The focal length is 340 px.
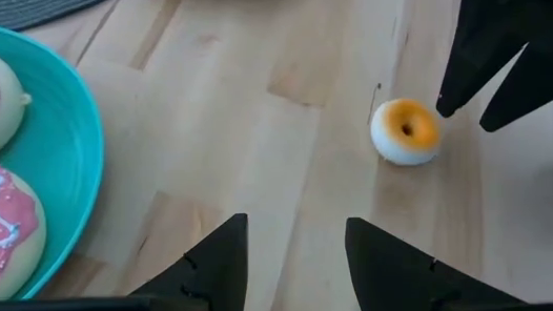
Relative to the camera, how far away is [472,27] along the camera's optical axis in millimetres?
178

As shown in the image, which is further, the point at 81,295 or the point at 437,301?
the point at 81,295

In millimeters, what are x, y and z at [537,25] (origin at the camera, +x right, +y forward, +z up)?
(118, 157, 58)

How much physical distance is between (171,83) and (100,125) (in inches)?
2.22

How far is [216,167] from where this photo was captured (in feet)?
0.659

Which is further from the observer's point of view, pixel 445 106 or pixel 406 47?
pixel 406 47

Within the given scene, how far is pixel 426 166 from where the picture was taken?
22.7cm

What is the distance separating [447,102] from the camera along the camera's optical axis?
195mm

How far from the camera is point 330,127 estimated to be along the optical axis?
0.744ft

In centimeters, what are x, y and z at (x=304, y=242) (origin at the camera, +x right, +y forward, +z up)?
(1.6, 19.1, -4.9)

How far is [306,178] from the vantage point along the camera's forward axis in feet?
0.682

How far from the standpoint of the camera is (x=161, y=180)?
0.629 ft

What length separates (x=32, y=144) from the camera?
185 mm

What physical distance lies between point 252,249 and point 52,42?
18.2cm

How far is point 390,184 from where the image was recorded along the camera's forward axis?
216 mm

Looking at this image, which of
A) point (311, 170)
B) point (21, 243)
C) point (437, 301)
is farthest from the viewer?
point (311, 170)

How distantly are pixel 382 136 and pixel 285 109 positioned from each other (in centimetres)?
6.4

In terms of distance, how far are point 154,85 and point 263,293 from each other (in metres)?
0.143

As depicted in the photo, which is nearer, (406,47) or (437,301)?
(437,301)

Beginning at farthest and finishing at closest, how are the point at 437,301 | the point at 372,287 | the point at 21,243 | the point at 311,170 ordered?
the point at 311,170, the point at 21,243, the point at 372,287, the point at 437,301

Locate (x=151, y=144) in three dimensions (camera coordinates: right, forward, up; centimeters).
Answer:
(-7.3, 20.0, 0.6)

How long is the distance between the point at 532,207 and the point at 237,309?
0.233 meters

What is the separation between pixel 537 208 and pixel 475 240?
58 mm
